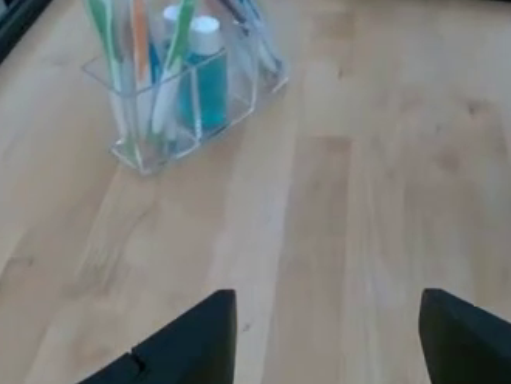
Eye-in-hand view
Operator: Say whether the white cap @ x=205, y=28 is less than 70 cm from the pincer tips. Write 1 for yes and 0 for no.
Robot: 1
